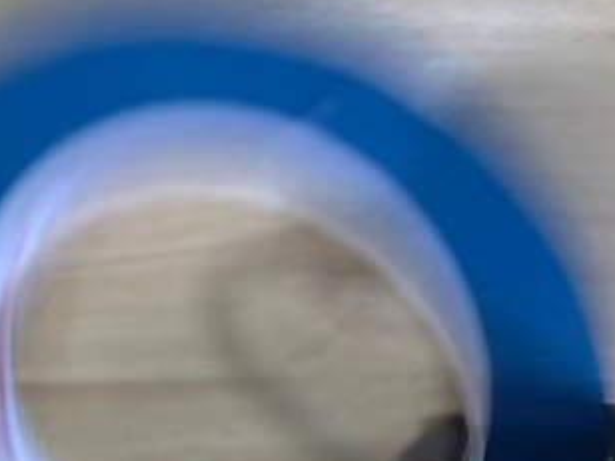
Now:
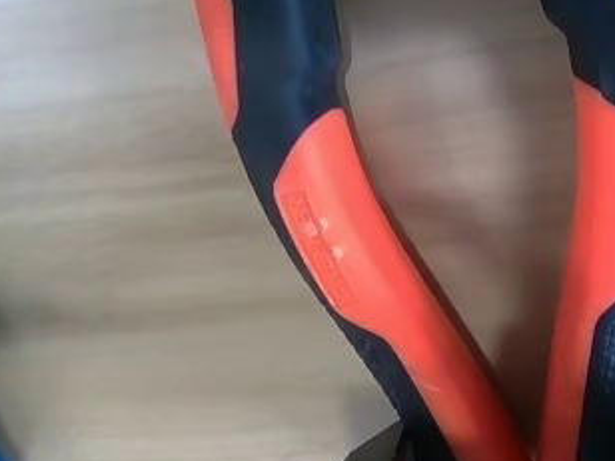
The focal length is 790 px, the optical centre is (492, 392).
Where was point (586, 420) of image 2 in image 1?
moved
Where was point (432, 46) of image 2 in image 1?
out of view
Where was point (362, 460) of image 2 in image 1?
on the gripper
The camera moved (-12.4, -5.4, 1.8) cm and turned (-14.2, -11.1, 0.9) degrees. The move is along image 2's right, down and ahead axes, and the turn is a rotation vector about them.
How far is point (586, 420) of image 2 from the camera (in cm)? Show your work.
Match in image 1: it moved, so can't triangulate
Depth ≈ 10.7 cm
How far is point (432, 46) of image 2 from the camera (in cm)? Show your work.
Match in image 1: out of view, so can't triangulate
Depth ≈ 10.9 cm
